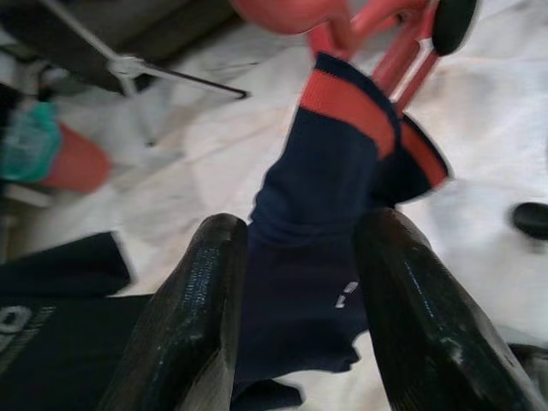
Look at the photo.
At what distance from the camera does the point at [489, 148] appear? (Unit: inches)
30.8in

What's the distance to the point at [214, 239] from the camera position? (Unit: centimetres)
7.5cm

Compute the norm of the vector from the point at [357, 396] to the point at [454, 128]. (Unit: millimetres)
647mm

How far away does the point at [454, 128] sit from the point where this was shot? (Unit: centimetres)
82.5cm

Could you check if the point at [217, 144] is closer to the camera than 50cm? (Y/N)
N

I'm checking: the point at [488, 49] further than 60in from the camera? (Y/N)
N

